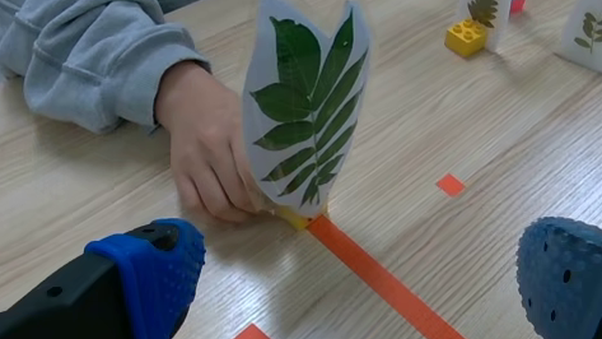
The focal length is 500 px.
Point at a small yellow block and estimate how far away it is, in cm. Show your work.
Pixel: (465, 38)
Edges: (447, 48), (484, 28)
Size in pixels = √((484 − 447)² + (48 − 28)²) = 42 px
Real size ≈ 4.4 cm
Distance from the camera = focal length × real size ÷ size in pixels = 500 × 4.4 ÷ 42 = 52.4 cm
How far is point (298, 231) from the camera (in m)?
0.40
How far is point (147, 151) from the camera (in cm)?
45.5
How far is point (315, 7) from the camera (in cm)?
60.8
